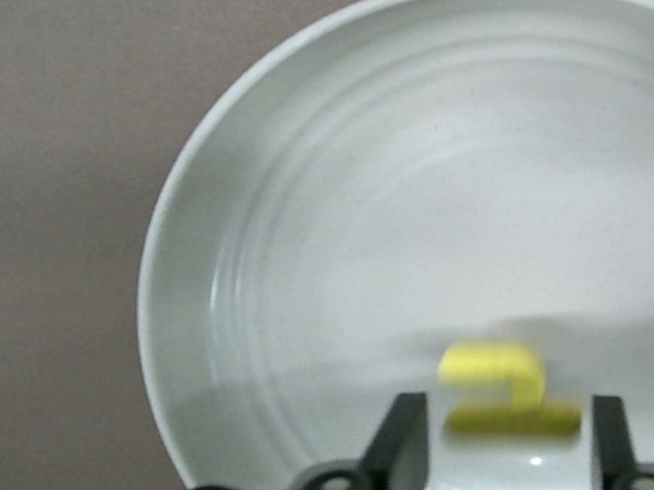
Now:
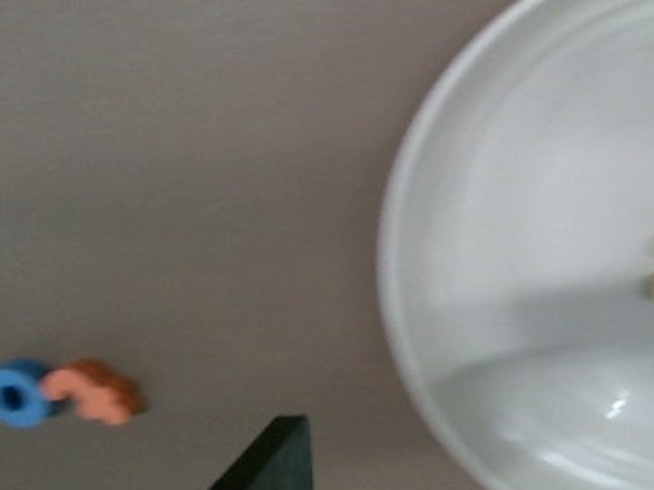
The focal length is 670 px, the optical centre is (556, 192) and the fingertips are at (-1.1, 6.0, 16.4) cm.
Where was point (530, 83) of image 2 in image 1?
[318, 135]
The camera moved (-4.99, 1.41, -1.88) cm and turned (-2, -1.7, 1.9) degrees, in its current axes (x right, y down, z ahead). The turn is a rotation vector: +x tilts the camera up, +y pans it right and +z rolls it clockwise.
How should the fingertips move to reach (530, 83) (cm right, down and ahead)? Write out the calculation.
In image 1: (318, 135)
Lens distortion: small
With the camera's turn undone = (318, 135) rotated by (2, 1.7, -1.9) degrees = (337, 120)
Disparity in x = 337 - 530 = -193 px
Pixels from centre = 337 - 556 = -219 px
Depth = (focal length · move right - pixels from centre · move ahead) / disparity = (670 · (-4.99) - (-219) · (-1.88)) / (-193) = (-3343.3 - 411.72) / (-193) = -3755.02 / (-193) = 19.5 cm
Right of the camera = (x - centre x) · depth / focal length = (530 - 556) · 19.5 / 670 = -0.8 cm
Down from the camera = (y - centre y) · depth / focal length = (83 - 192) · 19.5 / 670 = -3.2 cm
From the fingertips = (right, down, depth) - fingertips = (-0.8, -3.2, 19.5) - (-1.1, 6.0, 16.4) = (0.3, -9.2, 3.1) cm
Between the fingers? no
